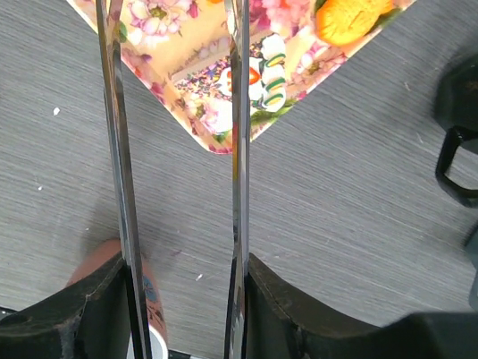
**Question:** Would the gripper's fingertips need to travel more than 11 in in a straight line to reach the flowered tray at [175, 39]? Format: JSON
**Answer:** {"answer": false}

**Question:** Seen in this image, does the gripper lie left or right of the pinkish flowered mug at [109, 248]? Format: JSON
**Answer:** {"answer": "right"}

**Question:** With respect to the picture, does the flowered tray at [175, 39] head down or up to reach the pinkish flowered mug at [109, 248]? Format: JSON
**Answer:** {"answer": "down"}

